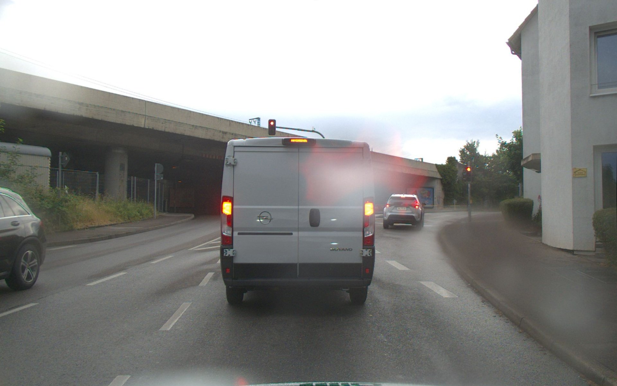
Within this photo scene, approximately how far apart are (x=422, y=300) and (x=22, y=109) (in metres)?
29.2

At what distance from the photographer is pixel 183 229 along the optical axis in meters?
23.4

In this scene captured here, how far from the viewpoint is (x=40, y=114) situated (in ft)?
101

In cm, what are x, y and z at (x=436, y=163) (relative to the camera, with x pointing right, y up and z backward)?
(1694, 345, -7142)

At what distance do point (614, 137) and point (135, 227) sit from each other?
18.9 metres

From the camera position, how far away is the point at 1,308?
704 cm

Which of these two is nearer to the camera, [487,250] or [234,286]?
[234,286]

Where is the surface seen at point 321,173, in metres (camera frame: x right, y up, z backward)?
(0.11, 0.20, -6.68)

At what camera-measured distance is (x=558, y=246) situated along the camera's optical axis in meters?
13.8

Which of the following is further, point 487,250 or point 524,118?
point 524,118

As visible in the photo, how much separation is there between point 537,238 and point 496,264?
622cm

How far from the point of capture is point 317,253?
21.9ft

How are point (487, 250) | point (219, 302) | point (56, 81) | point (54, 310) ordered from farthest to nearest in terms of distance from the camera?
point (56, 81), point (487, 250), point (54, 310), point (219, 302)

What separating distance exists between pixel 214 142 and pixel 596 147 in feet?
106

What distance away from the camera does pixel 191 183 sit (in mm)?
73325

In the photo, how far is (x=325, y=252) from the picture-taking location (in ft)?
21.8

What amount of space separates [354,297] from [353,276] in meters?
0.26

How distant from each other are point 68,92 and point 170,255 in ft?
70.9

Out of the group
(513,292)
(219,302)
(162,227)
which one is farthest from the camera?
(162,227)

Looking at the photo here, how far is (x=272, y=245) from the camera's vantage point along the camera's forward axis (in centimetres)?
667

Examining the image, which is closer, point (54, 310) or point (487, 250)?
point (54, 310)

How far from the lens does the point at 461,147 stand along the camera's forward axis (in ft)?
262

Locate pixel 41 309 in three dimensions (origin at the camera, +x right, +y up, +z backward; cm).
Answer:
(-368, -154, -702)
